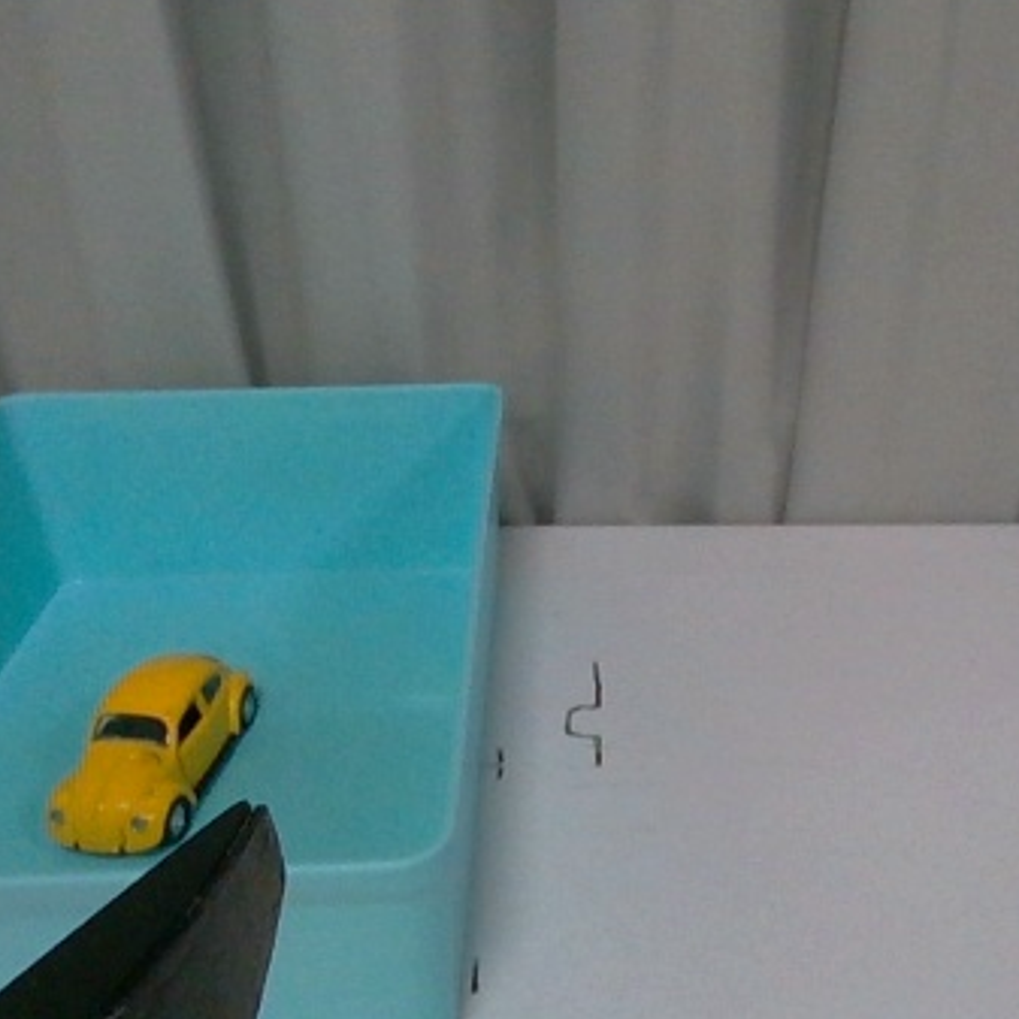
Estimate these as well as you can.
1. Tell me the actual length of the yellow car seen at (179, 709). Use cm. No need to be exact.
Roughly 9cm.
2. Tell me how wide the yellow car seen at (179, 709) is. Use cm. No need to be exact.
I'd estimate 5cm.
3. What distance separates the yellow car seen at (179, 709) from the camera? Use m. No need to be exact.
I'd estimate 0.45m.
